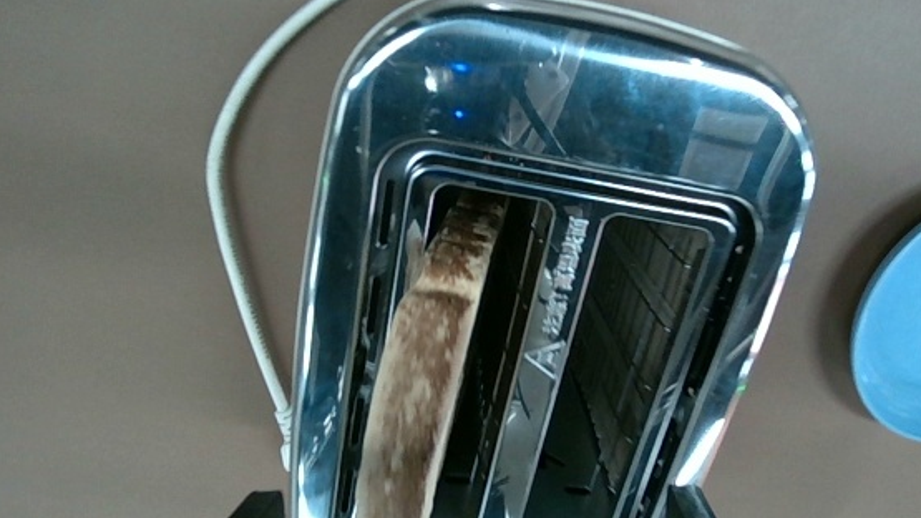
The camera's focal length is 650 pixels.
Relative to the gripper, how far over to the left or right is the toasted bread slice at (420,377)? [millimetres]
Left: 16 mm.
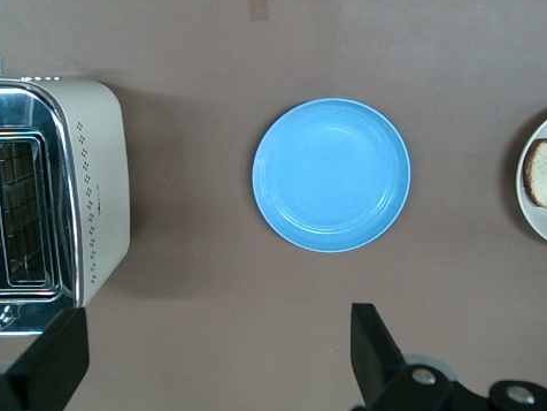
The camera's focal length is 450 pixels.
Relative to the gripper, how far over to the left or right is the toaster at (18,199)?
(a) left: 223 mm (b) right: 223 mm
a
